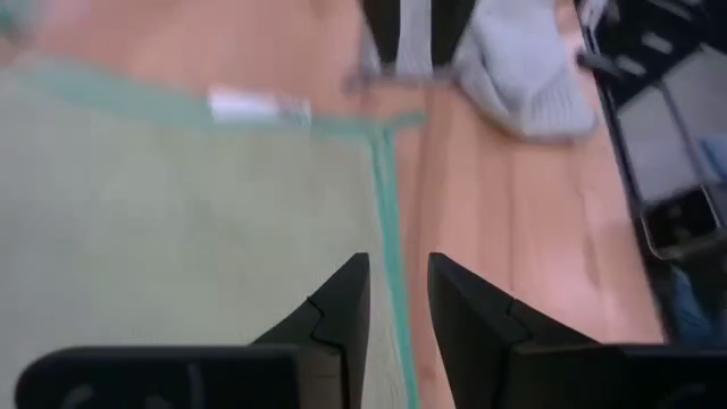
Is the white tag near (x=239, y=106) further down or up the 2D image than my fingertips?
up
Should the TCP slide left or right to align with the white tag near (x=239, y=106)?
left
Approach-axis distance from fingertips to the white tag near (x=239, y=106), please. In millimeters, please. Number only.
142
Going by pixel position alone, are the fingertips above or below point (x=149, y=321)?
above
